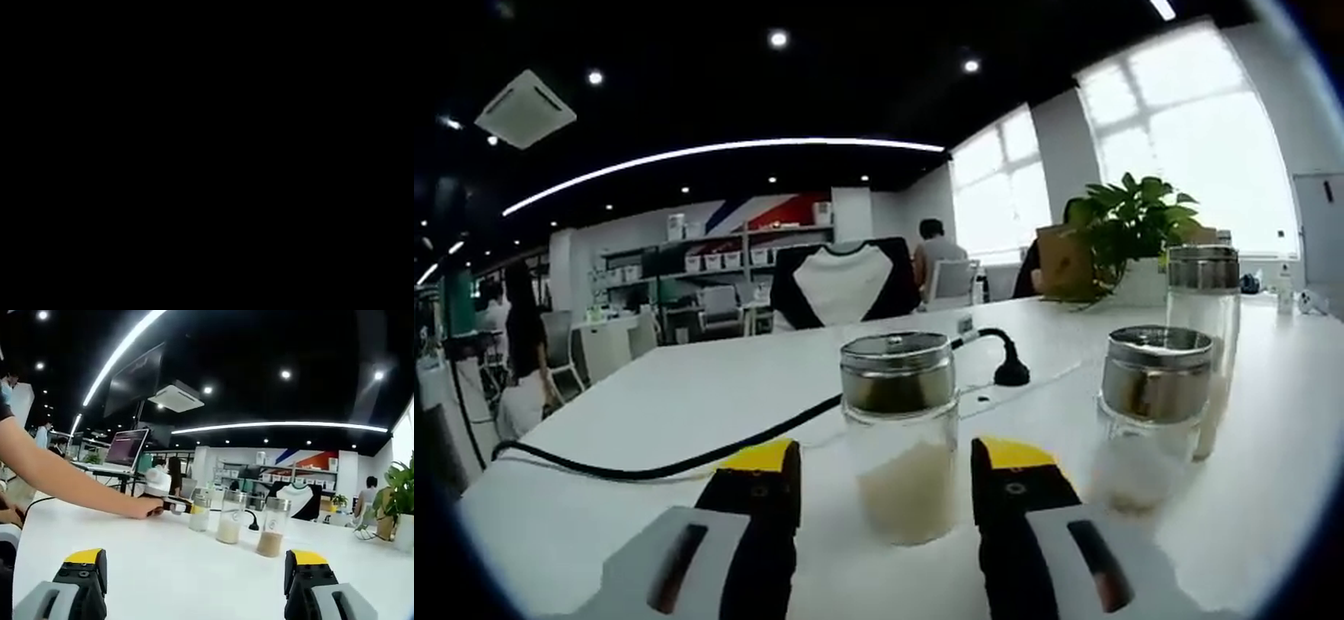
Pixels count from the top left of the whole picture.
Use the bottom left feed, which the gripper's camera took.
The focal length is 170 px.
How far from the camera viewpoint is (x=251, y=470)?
154.12 inches

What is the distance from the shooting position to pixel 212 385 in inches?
127.92

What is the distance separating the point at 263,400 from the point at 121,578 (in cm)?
393.6

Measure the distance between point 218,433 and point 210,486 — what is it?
7.493 feet

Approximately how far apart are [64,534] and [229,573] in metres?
0.280

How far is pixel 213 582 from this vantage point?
17.8 centimetres

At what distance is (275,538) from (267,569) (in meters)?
0.076

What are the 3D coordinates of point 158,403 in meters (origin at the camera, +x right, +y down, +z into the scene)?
(-1.089, -1.444, 3.540)

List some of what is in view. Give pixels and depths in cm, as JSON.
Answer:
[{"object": "laptop", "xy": [124, 447], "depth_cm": 86.7}]

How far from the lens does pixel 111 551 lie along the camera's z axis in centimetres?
19.5

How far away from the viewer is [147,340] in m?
1.979

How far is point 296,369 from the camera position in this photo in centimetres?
220.9

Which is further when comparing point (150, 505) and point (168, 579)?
point (150, 505)

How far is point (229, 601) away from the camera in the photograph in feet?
0.449

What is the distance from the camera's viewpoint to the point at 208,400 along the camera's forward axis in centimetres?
389.4

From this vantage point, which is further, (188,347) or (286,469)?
(286,469)

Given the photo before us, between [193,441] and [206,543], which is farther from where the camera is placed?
[193,441]

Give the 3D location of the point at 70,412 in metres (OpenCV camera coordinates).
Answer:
(-5.051, -2.146, 4.407)
